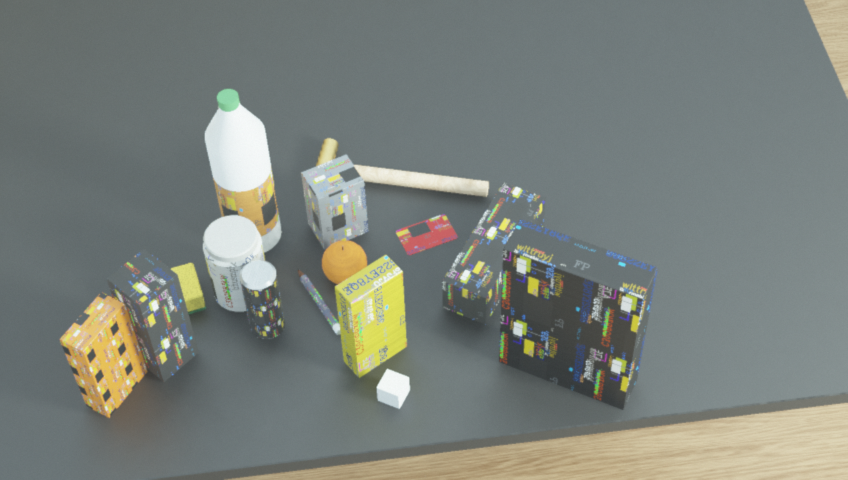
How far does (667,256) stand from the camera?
2145 millimetres

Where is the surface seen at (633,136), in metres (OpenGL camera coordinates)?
(0.351, 0.173, -2.303)

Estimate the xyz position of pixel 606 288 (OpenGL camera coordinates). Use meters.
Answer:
(0.236, -0.063, -1.778)

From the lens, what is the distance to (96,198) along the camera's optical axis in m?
2.244

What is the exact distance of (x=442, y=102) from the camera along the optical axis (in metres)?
2.361

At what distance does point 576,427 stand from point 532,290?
23.7 cm

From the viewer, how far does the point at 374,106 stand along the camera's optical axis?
2359 millimetres

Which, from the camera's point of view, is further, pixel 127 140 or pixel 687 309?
pixel 127 140

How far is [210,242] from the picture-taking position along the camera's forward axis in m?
2.006

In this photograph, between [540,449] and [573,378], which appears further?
[540,449]

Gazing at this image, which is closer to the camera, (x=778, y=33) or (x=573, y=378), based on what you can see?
(x=573, y=378)

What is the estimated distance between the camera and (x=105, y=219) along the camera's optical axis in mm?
2216

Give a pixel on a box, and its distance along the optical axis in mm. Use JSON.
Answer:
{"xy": [335, 201], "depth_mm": 2093}

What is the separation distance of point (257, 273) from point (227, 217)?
0.114 metres

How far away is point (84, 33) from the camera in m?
2.487

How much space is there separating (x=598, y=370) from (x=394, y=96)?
2.252 feet

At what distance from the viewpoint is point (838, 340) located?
204.1cm

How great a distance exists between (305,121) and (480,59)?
0.334 meters

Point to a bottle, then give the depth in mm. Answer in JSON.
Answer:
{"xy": [243, 167], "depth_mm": 2004}
